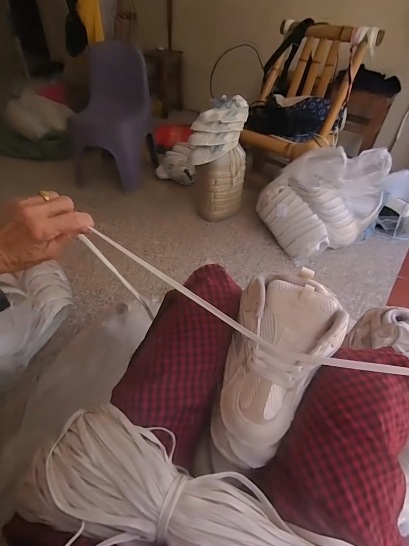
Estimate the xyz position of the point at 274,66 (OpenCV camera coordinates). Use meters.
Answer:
(0.336, -0.988, 1.429)

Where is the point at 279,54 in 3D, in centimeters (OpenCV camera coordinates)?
(36.1, -104.5, 142.7)

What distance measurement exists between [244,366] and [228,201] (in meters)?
1.049

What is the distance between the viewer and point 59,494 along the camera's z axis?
0.934 feet

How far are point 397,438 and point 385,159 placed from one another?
1.059m

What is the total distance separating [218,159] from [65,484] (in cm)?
114.2

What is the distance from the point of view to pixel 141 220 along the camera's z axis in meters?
1.372

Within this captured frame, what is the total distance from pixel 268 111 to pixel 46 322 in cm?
137.4

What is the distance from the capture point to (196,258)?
120.4 cm

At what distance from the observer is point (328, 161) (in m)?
1.122

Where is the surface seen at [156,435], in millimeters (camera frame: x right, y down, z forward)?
(-55, 183, 336)

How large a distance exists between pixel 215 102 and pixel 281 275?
1.035 meters

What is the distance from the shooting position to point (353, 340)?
26.44 inches

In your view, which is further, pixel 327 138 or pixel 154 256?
pixel 327 138

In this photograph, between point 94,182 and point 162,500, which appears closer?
point 162,500

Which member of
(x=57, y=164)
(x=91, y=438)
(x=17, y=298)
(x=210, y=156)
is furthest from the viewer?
(x=57, y=164)

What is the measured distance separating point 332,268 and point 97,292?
90.1cm

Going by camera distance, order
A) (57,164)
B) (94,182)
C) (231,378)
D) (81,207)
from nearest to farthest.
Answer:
(231,378) < (81,207) < (94,182) < (57,164)

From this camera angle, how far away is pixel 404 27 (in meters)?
1.403

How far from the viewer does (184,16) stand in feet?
6.903

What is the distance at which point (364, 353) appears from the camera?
35.4 centimetres

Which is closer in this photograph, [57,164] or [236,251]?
[236,251]

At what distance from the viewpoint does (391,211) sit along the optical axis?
1326mm
